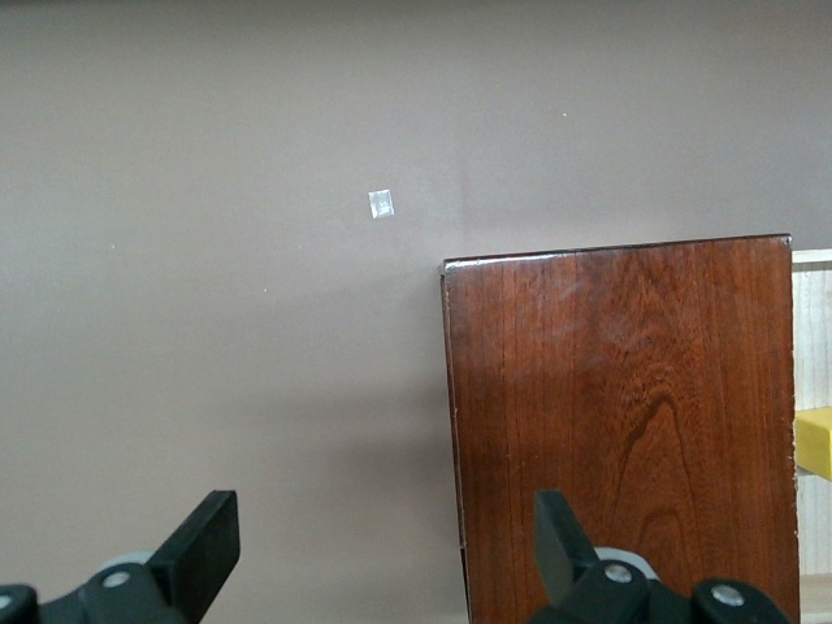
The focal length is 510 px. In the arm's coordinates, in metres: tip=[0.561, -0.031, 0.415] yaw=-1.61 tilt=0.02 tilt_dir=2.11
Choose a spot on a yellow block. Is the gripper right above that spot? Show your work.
Yellow block: at (813, 425)
Going straight down, the gripper lands at: (418, 335)
Gap right in the image ≈ 0.347 m
Gap up in the image ≈ -0.067 m
Image right, in the arm's axes = (cos(yaw), sin(yaw)) = (cos(-1.61), sin(-1.61)) = (-0.039, -0.999)
Image up, in the arm's axes = (-sin(yaw), cos(yaw)) = (0.999, -0.039)
Move = gap right · image right + gap up · image up = 0.347 · (-0.039, -0.999) + (-0.067) · (0.999, -0.039) = (-0.080, -0.344) m
Goal = tip + move = (0.561, -0.031) + (-0.080, -0.344) = (0.481, -0.375) m
Distance to move = √((-0.080)² + (-0.344)²) = 0.353 m
Lined up (within 0.02 m)? 0.353 ≥ 0.02, so no
